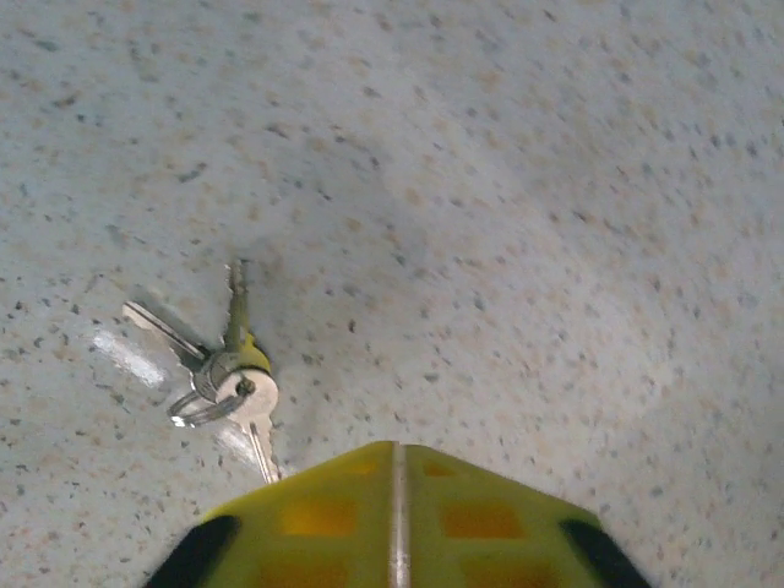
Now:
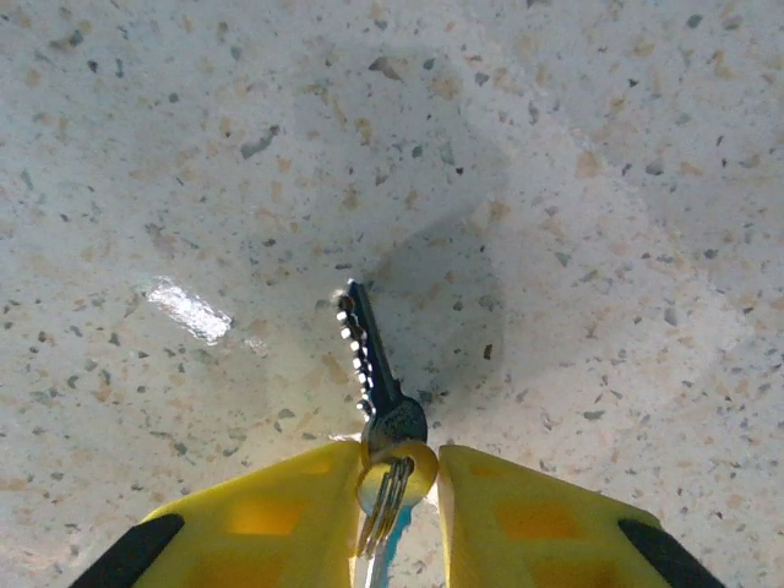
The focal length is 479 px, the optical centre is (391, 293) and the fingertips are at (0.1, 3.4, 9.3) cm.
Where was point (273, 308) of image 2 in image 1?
[196, 288]
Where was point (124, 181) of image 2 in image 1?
[94, 194]
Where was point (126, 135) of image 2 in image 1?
[98, 163]
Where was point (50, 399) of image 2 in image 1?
[18, 356]
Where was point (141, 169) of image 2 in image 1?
[107, 187]
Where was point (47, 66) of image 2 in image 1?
[47, 116]
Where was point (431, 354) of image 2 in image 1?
[311, 327]
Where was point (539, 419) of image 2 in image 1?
[392, 379]
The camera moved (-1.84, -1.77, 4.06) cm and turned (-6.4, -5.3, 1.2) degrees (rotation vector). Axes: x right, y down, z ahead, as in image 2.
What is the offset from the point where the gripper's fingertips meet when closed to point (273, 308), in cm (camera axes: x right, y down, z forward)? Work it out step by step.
Same point in image 1: (196, 288)
Lens distortion: small
Corrected for the turn = (196, 288) rotated by (6.4, 5.3, -1.2) degrees = (244, 239)
Parallax in y = 239 - 308 = -69 px
Pixels from centre = 239 - 293 = -54 px
Depth = (focal length × move down - pixels from centre × move ahead) / parallax = (479 × (-1.77) - (-54) × 4.06) / (-69) = (-847.83 - (-219.24)) / (-69) = -628.59 / (-69) = 9.1 cm
Right of the camera = (x - centre x) × depth / focal length = (273 - 391) × 9.1 / 479 = -2.2 cm
Down from the camera = (y - centre y) × depth / focal length = (308 - 293) × 9.1 / 479 = 0.3 cm
Offset = (right, down, depth) - fingertips = (-2.2, 0.3, 9.1) - (0.1, 3.4, 9.3) = (-2.3, -3.1, -0.2) cm
If I closed now, would that point be between the fingertips? no
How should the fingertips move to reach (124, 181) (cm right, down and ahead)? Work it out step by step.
Same point in image 1: (94, 194)
Lens distortion: small
Corrected for the turn = (94, 194) rotated by (6.4, 5.3, -1.2) degrees = (142, 149)
Parallax in y = 149 - 181 = -32 px
Pixels from centre = 149 - 293 = -144 px
Depth = (focal length × move down - pixels from centre × move ahead) / parallax = (479 × (-1.77) - (-144) × 4.06) / (-32) = (-847.83 - (-584.64)) / (-32) = -263.19 / (-32) = 8.2 cm
Right of the camera = (x - centre x) × depth / focal length = (124 - 391) × 8.2 / 479 = -4.6 cm
Down from the camera = (y - centre y) × depth / focal length = (181 - 293) × 8.2 / 479 = -1.9 cm
Offset = (right, down, depth) - fingertips = (-4.6, -1.9, 8.2) - (0.1, 3.4, 9.3) = (-4.7, -5.3, -1.1) cm
If I closed now, would that point be between the fingertips? no
